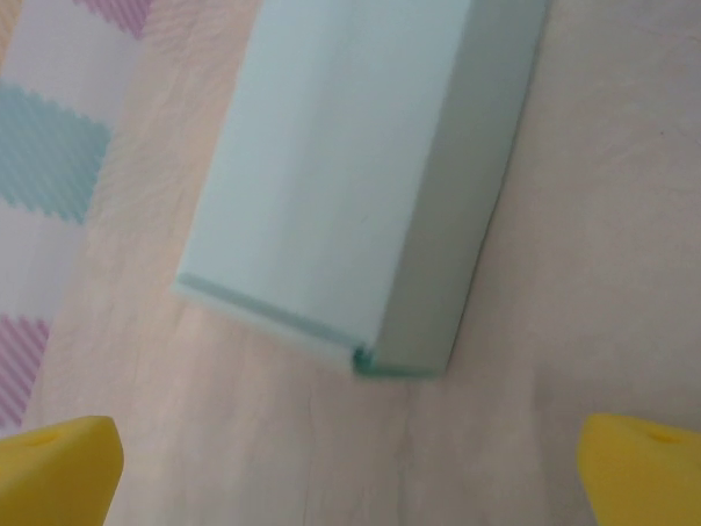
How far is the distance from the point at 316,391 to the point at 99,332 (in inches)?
8.08

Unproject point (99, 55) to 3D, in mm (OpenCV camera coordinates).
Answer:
(-216, -178, 387)

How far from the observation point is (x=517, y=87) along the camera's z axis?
0.14m

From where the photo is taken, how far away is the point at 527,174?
141 mm

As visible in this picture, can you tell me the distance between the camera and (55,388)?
0.33m

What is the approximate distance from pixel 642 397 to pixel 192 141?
0.27 metres

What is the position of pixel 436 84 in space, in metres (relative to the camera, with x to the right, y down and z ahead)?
(0.022, -0.046, 0.119)

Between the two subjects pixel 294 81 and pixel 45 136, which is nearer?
pixel 294 81

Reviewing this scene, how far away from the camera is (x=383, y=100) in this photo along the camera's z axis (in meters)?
0.13

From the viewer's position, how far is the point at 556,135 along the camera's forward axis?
5.45 inches

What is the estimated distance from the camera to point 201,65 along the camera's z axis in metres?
0.30

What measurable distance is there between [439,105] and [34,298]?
38.5 cm

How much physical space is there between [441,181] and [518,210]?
3.3cm

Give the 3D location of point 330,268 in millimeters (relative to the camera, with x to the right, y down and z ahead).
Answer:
(-6, 2, 127)

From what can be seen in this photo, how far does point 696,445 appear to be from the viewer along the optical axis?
0.07 meters

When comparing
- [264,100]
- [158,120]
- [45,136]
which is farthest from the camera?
[45,136]

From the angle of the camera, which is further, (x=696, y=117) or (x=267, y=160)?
(x=267, y=160)

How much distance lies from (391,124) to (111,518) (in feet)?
0.83

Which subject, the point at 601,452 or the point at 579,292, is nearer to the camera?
the point at 601,452

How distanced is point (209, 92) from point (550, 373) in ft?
0.84

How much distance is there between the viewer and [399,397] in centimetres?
15.0

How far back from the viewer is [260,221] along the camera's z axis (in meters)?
0.15

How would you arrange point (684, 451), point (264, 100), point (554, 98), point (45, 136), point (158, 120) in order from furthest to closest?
point (45, 136) > point (158, 120) > point (264, 100) > point (554, 98) > point (684, 451)
